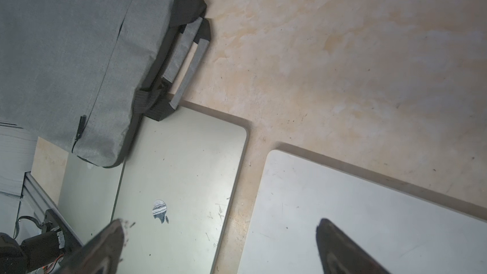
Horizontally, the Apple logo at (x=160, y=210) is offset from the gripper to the left.
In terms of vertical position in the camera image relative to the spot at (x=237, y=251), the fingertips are further up.
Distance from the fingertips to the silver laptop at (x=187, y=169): 0.190 m.
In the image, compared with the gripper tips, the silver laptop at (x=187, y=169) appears higher.
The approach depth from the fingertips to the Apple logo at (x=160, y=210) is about 0.137 m.
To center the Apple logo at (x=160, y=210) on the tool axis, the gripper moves 0.094 m to the left and 0.171 m down.
